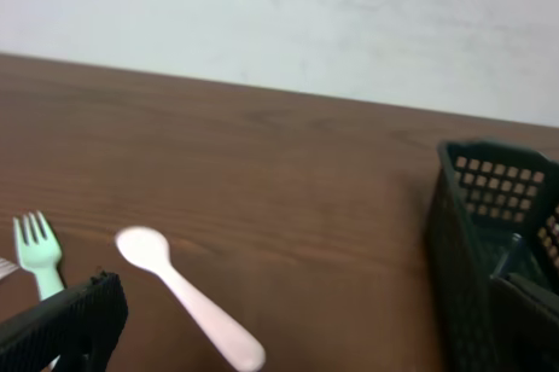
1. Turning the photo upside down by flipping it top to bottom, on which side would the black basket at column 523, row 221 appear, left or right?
right
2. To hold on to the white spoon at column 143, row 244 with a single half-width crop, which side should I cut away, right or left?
right
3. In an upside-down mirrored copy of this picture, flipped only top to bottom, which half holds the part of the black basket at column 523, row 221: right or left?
right
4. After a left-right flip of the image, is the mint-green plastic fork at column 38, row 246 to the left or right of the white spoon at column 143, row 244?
right
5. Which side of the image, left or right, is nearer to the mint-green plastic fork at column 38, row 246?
left
